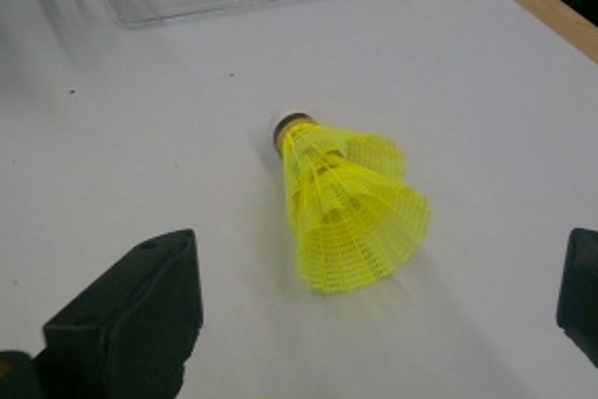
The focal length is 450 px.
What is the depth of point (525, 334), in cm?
22.2
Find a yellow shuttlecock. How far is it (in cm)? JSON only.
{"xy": [358, 214], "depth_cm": 23.1}
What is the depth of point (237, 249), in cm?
22.1
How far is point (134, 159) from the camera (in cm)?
24.2
